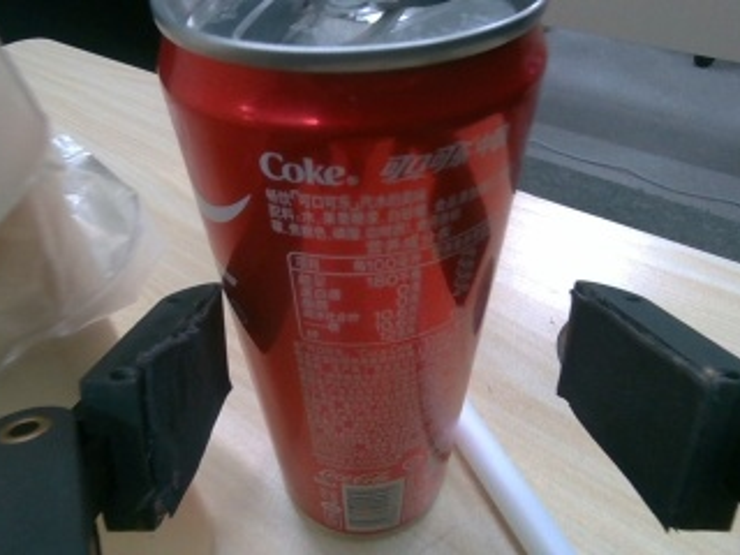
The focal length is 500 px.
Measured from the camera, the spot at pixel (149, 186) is 28.5 centimetres away.
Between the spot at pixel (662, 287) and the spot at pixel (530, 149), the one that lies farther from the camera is the spot at pixel (530, 149).
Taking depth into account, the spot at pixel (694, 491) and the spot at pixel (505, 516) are 10.1 centimetres apart.
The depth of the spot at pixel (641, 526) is 16.0 centimetres.
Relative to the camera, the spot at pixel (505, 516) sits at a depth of 16.1 centimetres.
